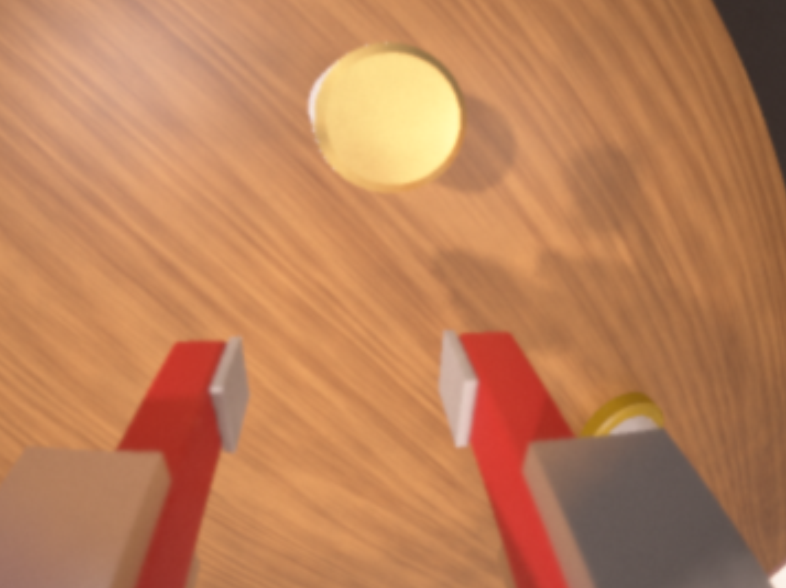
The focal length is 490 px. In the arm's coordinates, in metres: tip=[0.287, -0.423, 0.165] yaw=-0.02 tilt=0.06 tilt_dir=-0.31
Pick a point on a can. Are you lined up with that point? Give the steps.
Can: pixel (388, 117)
Where the gripper would land: (317, 182)
Gap right in the image: about 0.022 m
Gap up in the image: about 0.047 m
Image right, in the arm's axes = (cos(yaw), sin(yaw)) = (cos(-0.02), sin(-0.02)) = (1.000, -0.020)
Image up, in the arm's axes = (-sin(yaw), cos(yaw)) = (0.020, 1.000)
Move = gap right * image right + gap up * image up = 0.022 * (1.000, -0.020) + 0.047 * (0.020, 1.000) = (0.023, 0.047) m
Target = tip + move = (0.287, -0.423) + (0.023, 0.047) = (0.310, -0.376) m
Length of the move = sqrt(0.023^2 + 0.047^2) = 0.052 m
Lined up (within 0.02 m)? 0.052 >= 0.02, so no
